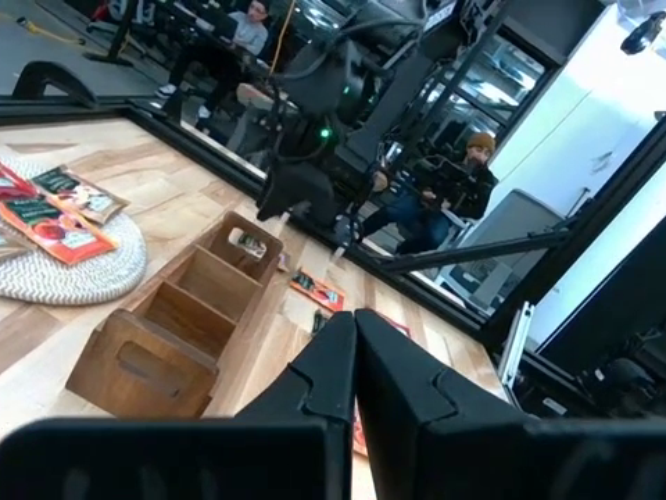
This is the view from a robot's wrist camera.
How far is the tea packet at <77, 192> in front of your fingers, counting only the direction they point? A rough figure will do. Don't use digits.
thirty-two centimetres
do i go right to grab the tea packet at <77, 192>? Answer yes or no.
no
